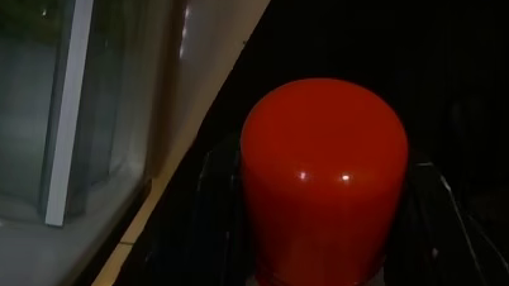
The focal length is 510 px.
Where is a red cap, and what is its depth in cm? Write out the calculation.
Location: (322, 146)
Edges: (247, 208), (398, 202)
Apparent size = √((398 - 247)² + (208 - 202)²) = 151 px
True size ≈ 2.3 cm
Distance = focal length × true size / apparent size = 510 × 2.3 / 151 = 7.8 cm
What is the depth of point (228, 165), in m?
0.082
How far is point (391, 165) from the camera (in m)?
0.072
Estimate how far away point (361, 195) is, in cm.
7.0
